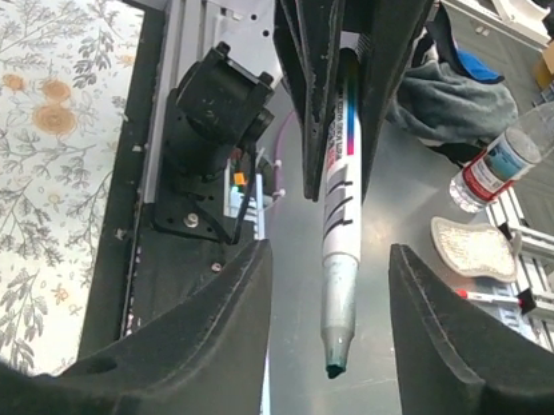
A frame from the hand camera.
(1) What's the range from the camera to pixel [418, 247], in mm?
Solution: 721
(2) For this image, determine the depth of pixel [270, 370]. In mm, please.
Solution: 533
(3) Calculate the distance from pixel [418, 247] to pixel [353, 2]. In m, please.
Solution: 0.580
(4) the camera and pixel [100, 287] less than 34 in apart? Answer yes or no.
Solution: yes
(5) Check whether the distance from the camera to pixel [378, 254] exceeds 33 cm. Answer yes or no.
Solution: yes
